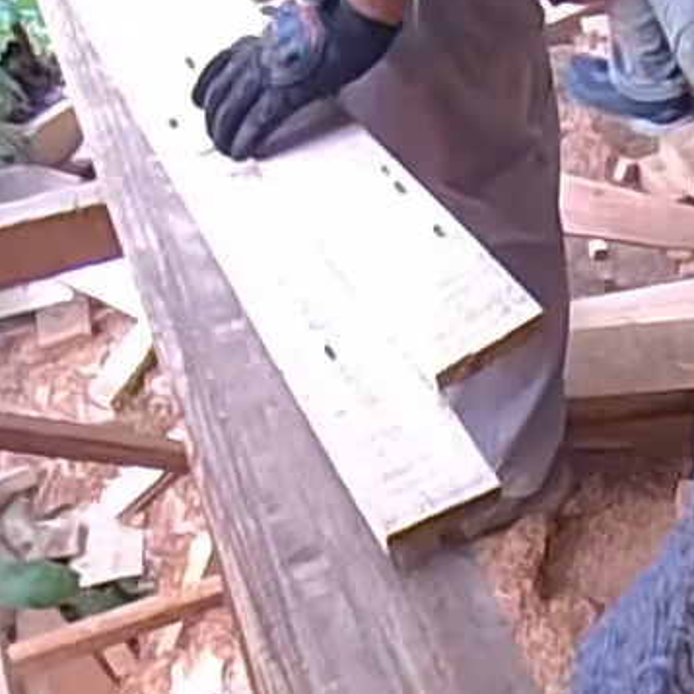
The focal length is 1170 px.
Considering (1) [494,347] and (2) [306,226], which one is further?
(2) [306,226]

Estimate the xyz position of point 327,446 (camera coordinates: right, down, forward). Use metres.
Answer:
(-0.013, 0.068, 0.810)

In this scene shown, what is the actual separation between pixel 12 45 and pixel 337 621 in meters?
2.201

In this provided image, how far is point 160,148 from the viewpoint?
1069 mm

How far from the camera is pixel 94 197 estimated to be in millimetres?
1098

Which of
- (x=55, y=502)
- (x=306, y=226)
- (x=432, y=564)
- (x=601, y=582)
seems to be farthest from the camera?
(x=55, y=502)

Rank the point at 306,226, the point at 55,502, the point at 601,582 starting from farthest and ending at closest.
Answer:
1. the point at 55,502
2. the point at 601,582
3. the point at 306,226

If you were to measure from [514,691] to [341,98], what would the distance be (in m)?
0.507

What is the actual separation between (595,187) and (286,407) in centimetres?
119.3

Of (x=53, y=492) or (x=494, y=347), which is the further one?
(x=53, y=492)

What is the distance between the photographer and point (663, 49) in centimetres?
198.5

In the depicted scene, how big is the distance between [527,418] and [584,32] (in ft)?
3.907

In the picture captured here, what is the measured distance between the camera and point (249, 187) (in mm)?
994

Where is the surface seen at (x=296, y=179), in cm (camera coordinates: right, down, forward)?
(-4.1, -13.8, 96.4)

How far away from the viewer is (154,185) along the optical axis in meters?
1.047

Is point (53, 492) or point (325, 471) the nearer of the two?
point (325, 471)

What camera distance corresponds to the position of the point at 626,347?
1562 mm

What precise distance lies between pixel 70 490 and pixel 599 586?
2.626 feet

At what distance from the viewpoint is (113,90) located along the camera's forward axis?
116.0cm

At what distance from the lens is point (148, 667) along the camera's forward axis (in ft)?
5.429

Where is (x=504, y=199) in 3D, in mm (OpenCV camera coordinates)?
(158, -149, 1167)

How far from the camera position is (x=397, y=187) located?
912 millimetres

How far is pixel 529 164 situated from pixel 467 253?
1.127 feet
